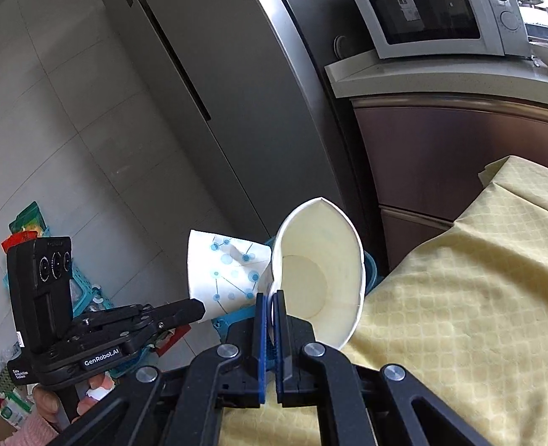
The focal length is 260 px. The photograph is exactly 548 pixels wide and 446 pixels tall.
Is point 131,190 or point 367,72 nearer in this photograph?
point 367,72

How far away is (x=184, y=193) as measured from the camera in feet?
4.382

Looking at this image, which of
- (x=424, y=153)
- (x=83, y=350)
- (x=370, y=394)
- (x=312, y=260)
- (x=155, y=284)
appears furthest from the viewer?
(x=155, y=284)

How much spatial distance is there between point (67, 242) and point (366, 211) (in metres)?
0.720

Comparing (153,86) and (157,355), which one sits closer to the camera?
(153,86)

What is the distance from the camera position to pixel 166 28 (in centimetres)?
63.1

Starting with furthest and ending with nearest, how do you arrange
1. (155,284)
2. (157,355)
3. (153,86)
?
(155,284) > (157,355) > (153,86)

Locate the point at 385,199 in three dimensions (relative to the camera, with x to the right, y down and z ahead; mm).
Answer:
(308, -67, 668)

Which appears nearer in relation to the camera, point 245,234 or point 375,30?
point 375,30

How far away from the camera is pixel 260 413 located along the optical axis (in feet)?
0.458

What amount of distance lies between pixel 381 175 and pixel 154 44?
93.3 cm

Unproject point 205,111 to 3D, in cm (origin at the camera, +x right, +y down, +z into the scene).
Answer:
(-24.6, -40.8, 85.7)

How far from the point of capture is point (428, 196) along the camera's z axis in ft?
1.791

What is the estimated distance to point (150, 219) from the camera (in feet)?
4.106

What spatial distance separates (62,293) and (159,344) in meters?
1.250

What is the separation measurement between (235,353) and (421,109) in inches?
21.13

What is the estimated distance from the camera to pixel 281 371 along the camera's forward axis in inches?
2.77

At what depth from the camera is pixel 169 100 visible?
0.981 meters

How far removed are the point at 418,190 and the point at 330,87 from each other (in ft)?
1.069

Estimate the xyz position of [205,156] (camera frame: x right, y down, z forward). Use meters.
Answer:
(-0.309, -0.302, 1.116)

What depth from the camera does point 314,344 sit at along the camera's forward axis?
78mm

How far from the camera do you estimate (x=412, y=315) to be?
0.154 metres

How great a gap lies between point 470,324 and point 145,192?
53.58 inches
